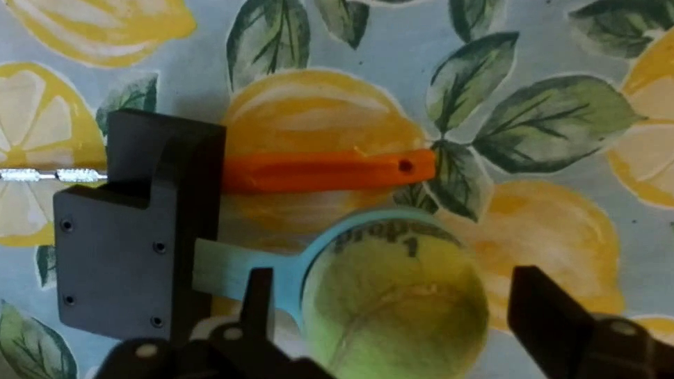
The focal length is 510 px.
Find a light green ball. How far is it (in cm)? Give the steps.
Pixel: (395, 297)
Edge pixels: (303, 314), (486, 305)
Apparent span = √((486 - 303)² + (314 - 305)²) = 183 px
Actual span ≈ 5.9 cm
Distance from the camera = focal length · actual span / apparent span = 510 · 5.9 / 183 = 16.4 cm
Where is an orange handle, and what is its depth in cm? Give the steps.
Pixel: (265, 172)
Edge pixels: (328, 152), (329, 190)
Apparent span = √((329 - 328)² + (190 - 152)²) = 38 px
Actual span ≈ 1.5 cm
Distance from the camera = focal length · actual span / apparent span = 510 · 1.5 / 38 = 20.1 cm
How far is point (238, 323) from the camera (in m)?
0.12
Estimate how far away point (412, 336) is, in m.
0.16
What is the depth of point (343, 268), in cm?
16.6
